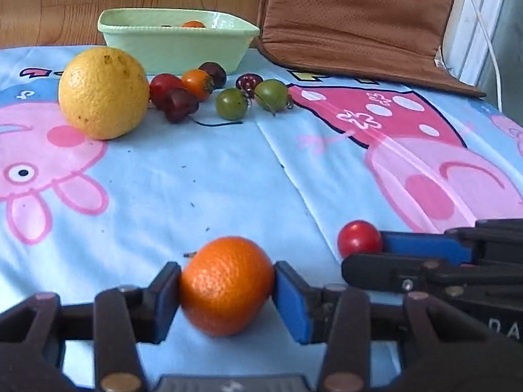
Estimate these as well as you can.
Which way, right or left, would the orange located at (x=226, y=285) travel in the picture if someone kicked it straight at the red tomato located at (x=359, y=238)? Right
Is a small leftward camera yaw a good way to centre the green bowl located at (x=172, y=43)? Yes
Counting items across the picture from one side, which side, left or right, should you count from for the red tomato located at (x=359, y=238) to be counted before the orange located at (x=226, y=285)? Right
